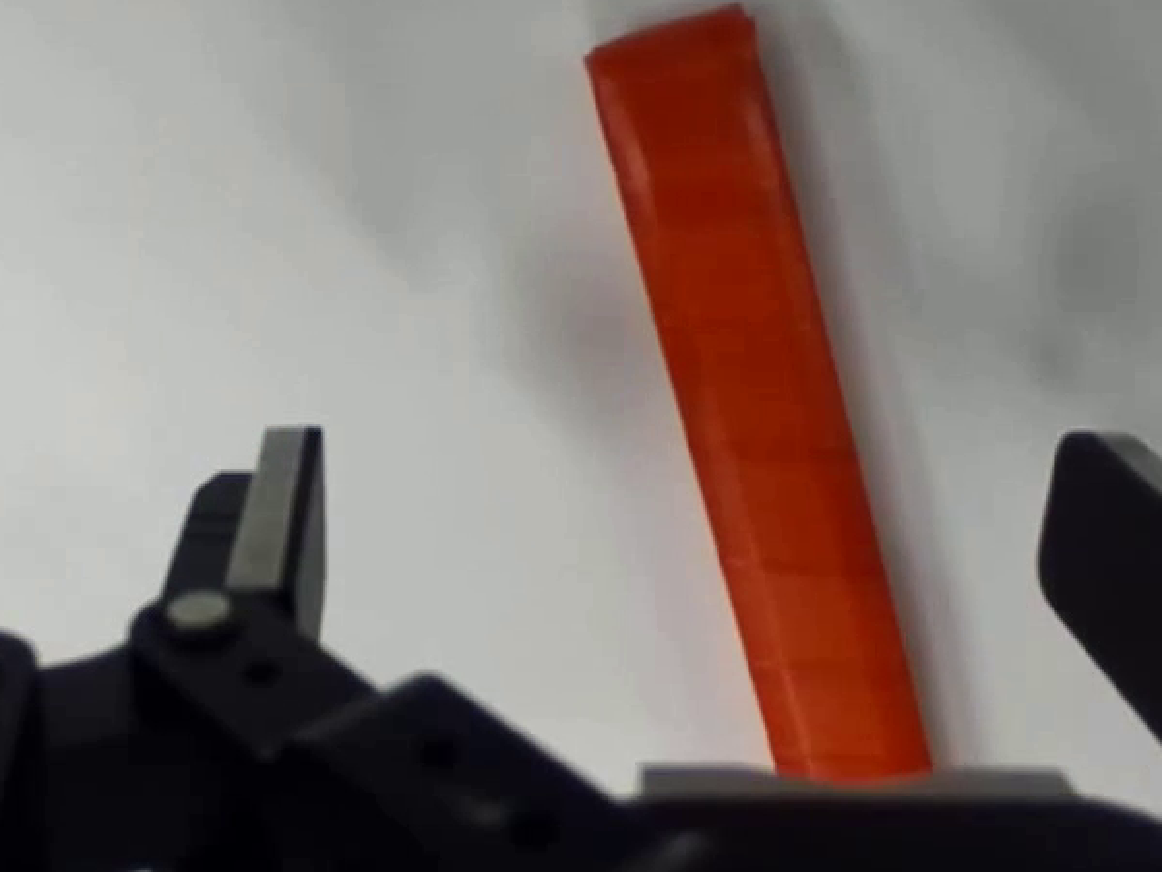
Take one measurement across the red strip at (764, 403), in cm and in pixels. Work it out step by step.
Actual size: about 2.1 cm
Edges: (683, 424), (841, 385)
Size in the image = sqrt((841 - 683)^2 + (424 - 385)^2) = 163 px
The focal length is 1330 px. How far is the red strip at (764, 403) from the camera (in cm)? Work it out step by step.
Depth = focal length * actual size / size in the image = 1330 * 2.1 / 163 = 17.1 cm
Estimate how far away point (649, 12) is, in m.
0.175
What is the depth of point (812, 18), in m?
0.172
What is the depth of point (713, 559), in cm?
18.8
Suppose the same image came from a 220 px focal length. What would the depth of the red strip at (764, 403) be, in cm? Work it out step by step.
Depth = focal length * actual size / size in the image = 220 * 2.1 / 163 = 2.8 cm
